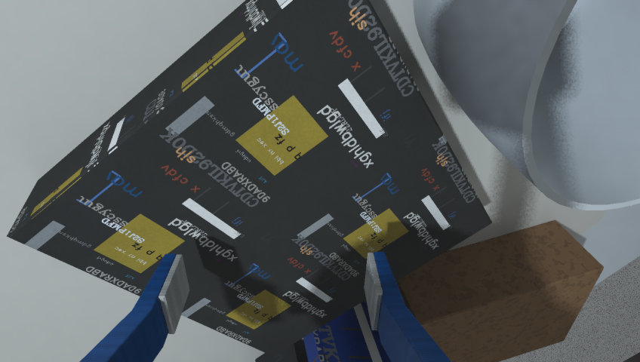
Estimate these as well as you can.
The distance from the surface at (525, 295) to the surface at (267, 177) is 17.6cm.
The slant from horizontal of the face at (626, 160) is 88 degrees.
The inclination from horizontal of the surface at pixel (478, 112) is 88 degrees.
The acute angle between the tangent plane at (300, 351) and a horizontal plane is 90 degrees.
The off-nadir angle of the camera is 40 degrees.
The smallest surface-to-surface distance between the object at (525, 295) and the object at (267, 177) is 3.4cm.
